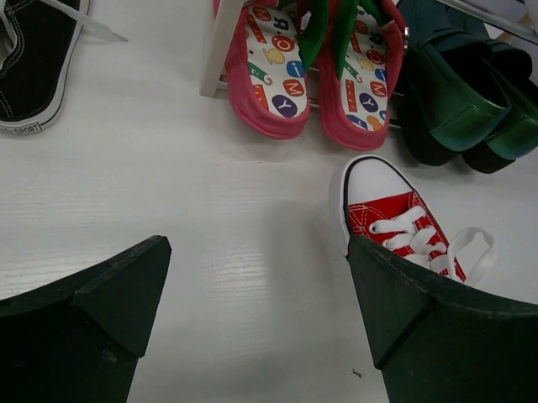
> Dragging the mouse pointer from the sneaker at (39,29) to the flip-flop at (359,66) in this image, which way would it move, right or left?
right
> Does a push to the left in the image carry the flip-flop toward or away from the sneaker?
toward
